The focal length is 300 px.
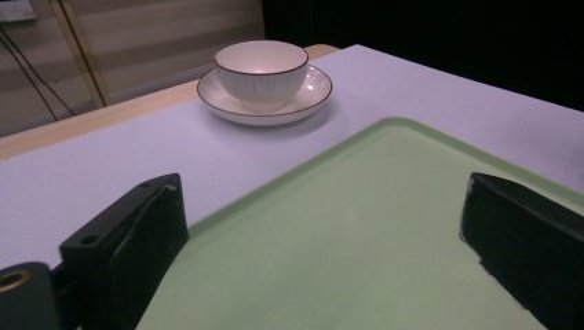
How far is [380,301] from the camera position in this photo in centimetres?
20.5

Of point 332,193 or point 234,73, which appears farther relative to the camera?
point 234,73

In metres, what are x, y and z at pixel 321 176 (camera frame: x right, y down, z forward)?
(0.029, 0.011, 0.301)

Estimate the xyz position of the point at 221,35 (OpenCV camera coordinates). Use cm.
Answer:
(-38.1, -70.0, 159.7)

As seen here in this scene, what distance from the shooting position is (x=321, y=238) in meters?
0.244

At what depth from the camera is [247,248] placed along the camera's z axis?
23.4cm

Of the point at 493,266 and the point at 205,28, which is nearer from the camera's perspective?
the point at 493,266

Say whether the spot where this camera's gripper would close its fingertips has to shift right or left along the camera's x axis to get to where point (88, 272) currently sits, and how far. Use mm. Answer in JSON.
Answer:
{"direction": "left", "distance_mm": 48}

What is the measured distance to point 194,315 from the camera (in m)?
0.194

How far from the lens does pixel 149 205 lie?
0.074 meters

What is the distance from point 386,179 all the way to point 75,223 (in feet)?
0.941

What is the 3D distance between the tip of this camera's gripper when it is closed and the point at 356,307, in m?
0.129

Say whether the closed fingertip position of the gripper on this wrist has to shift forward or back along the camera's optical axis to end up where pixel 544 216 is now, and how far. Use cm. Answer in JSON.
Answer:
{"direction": "back", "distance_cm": 4.7}

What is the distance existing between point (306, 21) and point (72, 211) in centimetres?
120.3

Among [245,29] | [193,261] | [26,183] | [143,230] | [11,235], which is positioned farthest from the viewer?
[245,29]

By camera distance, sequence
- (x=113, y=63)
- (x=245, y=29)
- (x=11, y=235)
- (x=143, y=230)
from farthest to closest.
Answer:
1. (x=245, y=29)
2. (x=113, y=63)
3. (x=11, y=235)
4. (x=143, y=230)

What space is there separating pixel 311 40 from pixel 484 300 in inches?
48.75

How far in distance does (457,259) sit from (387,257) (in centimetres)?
5.6

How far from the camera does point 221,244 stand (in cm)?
23.6

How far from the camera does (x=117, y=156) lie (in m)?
0.325

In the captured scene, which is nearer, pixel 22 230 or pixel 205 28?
pixel 22 230

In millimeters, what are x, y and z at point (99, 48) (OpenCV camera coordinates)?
(-816, -495, 1257)

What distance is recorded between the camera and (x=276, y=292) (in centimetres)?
20.8

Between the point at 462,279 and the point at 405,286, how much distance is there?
0.044 metres

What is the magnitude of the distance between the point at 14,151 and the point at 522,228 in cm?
49.6

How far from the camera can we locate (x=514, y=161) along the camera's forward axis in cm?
33.3

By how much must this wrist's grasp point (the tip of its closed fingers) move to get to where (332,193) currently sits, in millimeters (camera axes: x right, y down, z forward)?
(29, 19, 170)
